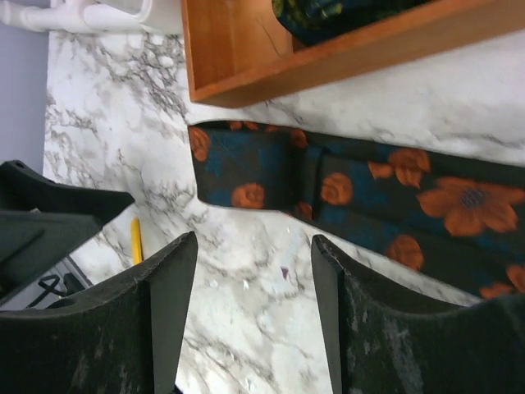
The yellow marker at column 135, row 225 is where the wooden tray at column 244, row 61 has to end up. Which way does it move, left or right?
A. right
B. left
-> B. left
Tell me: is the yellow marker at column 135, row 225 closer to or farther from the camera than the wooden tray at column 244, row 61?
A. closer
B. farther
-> B. farther
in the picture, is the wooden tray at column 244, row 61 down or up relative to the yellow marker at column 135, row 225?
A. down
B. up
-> B. up
